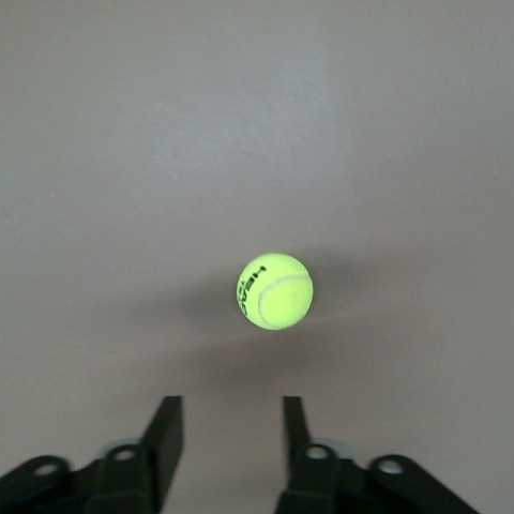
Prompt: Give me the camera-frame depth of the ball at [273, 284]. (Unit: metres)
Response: 0.321 m.

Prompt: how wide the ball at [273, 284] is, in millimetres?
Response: 61 mm.

